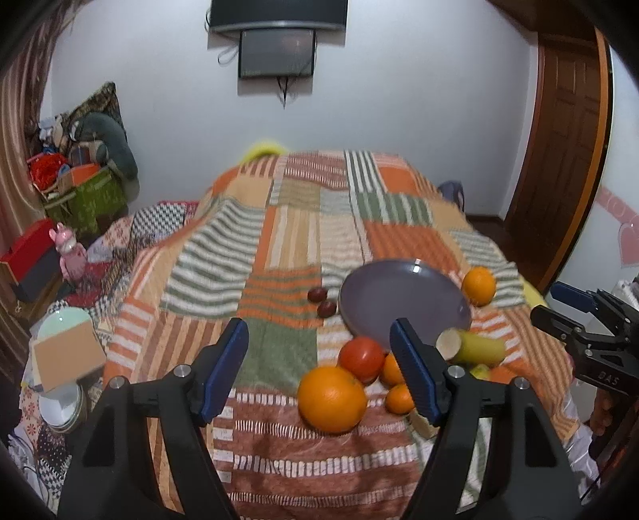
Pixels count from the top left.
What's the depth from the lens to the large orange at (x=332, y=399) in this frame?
around 17.5 cm
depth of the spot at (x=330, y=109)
around 121.9 cm
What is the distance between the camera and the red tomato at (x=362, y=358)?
around 22.3 cm
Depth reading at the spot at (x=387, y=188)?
around 64.7 cm
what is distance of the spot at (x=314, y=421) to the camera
around 17.3 cm
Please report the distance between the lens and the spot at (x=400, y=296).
around 34.9 cm
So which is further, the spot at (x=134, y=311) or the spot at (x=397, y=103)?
the spot at (x=397, y=103)
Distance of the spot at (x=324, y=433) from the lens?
around 18.5 cm
